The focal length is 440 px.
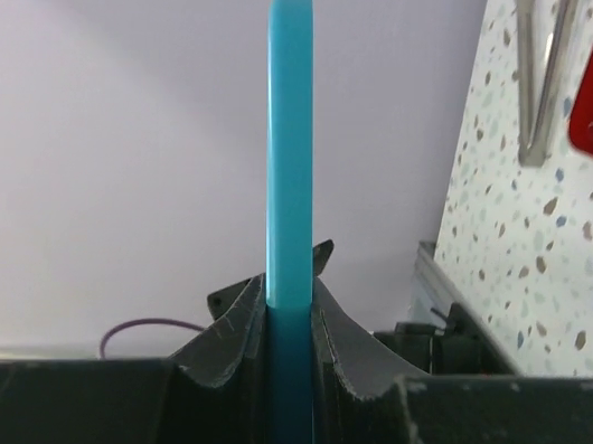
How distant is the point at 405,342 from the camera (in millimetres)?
562

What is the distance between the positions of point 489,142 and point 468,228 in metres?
0.135

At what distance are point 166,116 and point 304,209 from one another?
69.9cm

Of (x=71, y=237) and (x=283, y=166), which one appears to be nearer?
(x=283, y=166)

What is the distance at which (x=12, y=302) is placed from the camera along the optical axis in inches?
34.57

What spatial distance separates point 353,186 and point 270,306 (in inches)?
28.33

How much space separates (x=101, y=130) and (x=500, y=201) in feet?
2.119

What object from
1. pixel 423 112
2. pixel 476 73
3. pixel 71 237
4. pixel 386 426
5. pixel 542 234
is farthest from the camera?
pixel 71 237

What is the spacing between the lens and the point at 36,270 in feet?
2.792

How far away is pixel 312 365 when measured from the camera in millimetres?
104

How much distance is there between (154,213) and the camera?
814 mm

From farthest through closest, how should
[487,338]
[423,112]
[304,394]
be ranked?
[423,112]
[487,338]
[304,394]

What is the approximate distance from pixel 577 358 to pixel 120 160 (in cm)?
72.7

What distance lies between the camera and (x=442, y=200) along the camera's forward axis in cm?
83.7

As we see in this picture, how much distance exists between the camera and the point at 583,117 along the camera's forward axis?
0.435 metres

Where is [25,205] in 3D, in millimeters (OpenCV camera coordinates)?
(-501, -31, 802)

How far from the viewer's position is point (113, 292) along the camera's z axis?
34.31 inches

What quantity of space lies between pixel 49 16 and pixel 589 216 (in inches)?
30.99

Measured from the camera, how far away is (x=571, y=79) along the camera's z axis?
471mm

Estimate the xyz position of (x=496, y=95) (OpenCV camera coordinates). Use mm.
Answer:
(282, -179, 625)

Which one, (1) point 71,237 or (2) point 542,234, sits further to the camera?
(1) point 71,237

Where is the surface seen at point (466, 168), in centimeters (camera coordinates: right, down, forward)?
(27.2, -8.6, 70.9)
